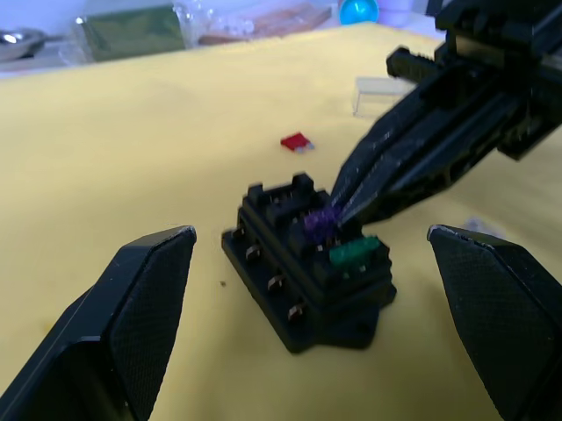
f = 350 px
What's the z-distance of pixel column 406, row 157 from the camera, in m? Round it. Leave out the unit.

0.11

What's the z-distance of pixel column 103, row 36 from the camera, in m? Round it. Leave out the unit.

0.39

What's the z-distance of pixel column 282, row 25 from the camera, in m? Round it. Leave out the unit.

0.53

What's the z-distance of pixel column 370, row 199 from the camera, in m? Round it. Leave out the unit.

0.12

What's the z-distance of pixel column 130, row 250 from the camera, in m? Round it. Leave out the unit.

0.07

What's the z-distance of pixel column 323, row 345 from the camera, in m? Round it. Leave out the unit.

0.13

